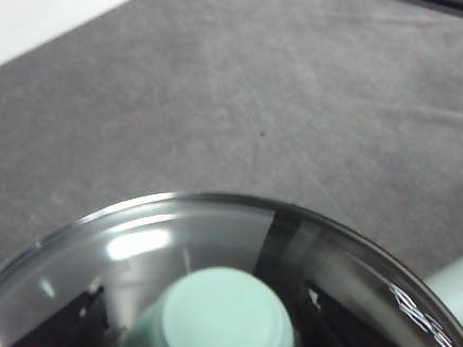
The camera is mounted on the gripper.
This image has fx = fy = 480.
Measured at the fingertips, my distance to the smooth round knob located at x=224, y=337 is 0.027 m.
